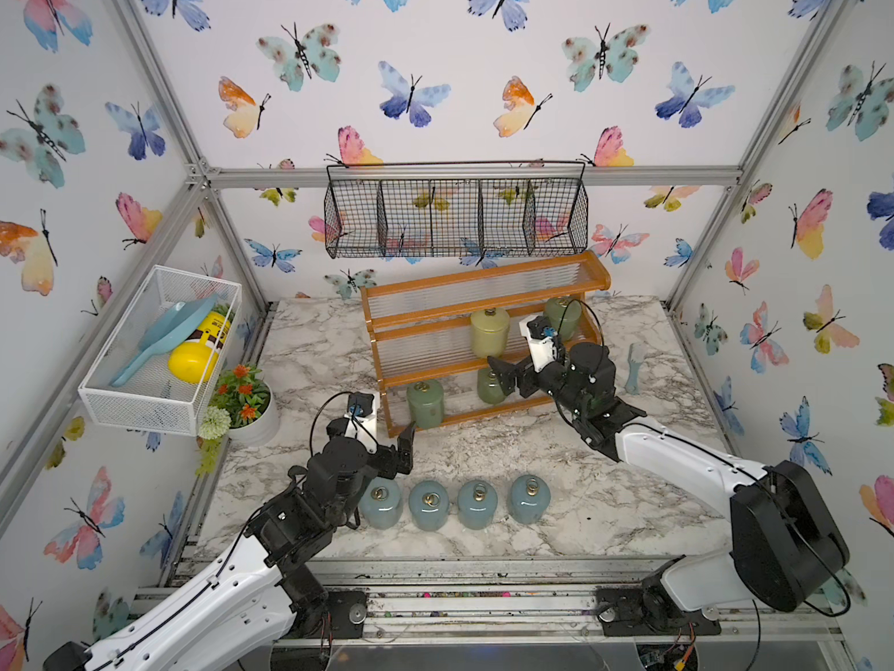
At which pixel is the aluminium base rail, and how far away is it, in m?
(467, 598), 0.777 m
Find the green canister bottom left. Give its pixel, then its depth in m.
(426, 397), 0.922 m
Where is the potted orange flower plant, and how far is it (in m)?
(243, 407), 0.868 m
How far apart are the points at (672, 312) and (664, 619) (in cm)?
86.2
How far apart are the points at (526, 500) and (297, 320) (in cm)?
78.1
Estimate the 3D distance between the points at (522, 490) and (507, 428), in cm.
19.3
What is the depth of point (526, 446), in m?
0.964
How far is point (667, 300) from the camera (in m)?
1.266
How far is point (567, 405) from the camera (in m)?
0.709
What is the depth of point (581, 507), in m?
0.879
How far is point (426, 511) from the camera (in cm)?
79.4
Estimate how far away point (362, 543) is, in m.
0.834
